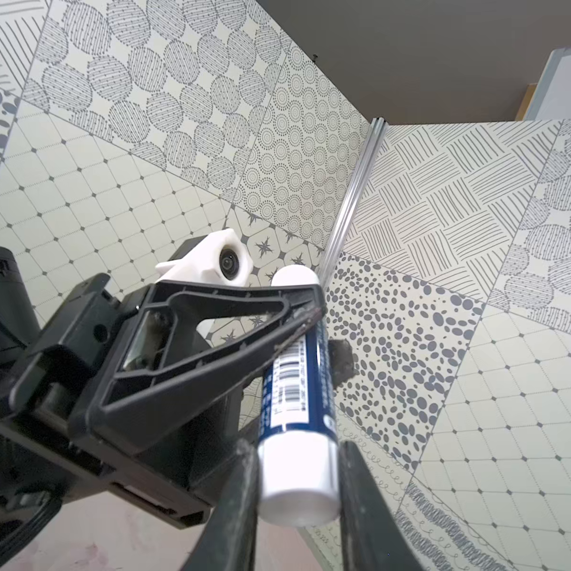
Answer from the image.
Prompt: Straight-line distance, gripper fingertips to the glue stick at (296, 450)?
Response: 0.013 m

